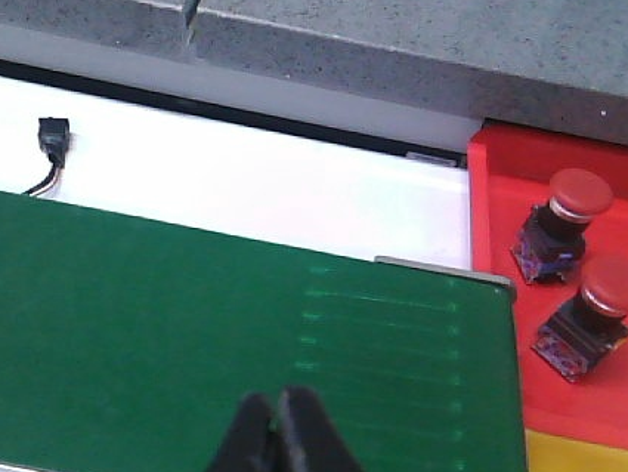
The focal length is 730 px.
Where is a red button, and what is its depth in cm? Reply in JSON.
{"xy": [578, 191], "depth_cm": 43.5}
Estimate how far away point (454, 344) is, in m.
0.366
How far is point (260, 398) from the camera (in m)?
0.107
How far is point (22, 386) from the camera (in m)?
0.324
